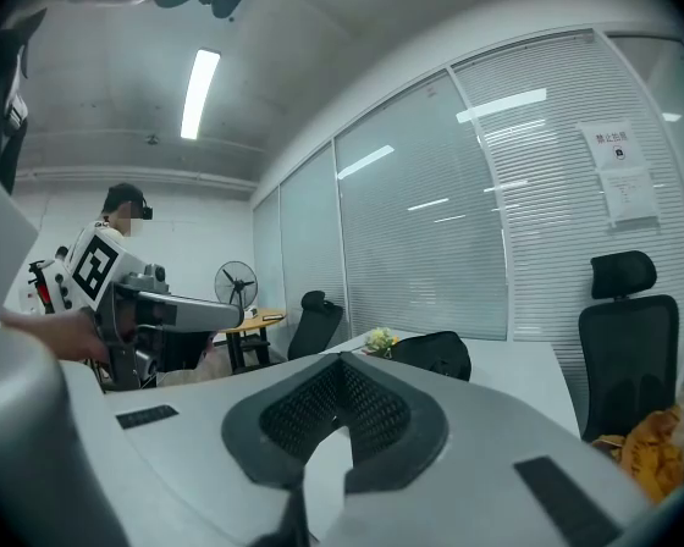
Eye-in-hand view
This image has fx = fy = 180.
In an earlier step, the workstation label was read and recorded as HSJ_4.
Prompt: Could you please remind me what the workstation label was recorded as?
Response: HSJ_4

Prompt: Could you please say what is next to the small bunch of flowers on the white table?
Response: A black bag is next to the flowers on the white table.

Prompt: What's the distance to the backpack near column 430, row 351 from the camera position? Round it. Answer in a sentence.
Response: The backpack near column 430, row 351 is at a depth of 0.5 m.

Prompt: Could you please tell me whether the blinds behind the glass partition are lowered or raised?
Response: The blinds behind the glass partition are lowered.

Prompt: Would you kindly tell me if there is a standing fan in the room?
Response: Yes, there is.

